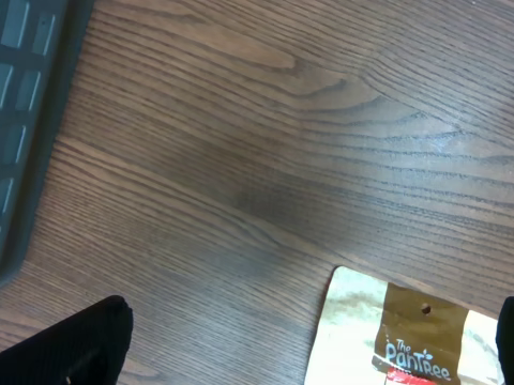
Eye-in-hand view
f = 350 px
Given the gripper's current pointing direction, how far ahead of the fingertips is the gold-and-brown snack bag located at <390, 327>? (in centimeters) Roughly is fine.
Approximately 12 centimeters.
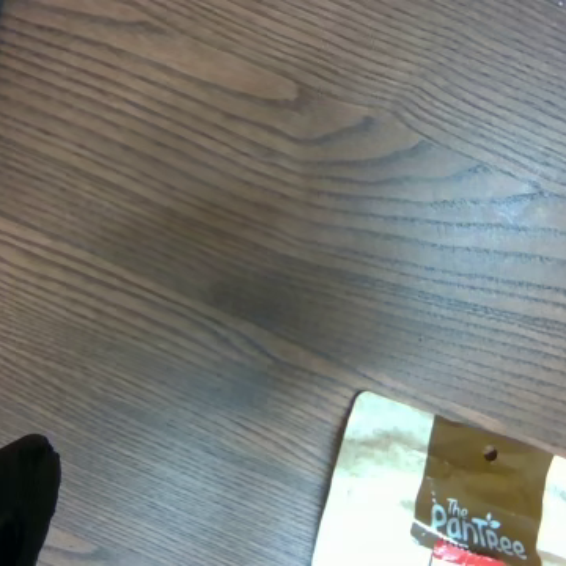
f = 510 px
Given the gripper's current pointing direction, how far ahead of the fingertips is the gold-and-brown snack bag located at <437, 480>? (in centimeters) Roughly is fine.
Approximately 12 centimeters.
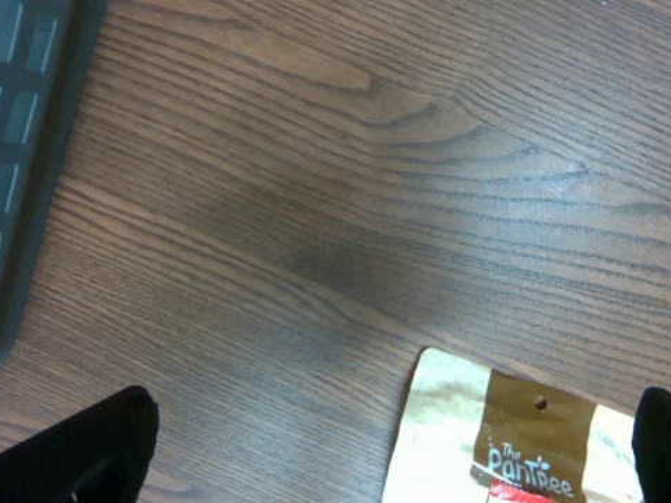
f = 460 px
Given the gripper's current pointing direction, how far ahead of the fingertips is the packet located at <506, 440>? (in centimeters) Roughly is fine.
Approximately 12 centimeters.
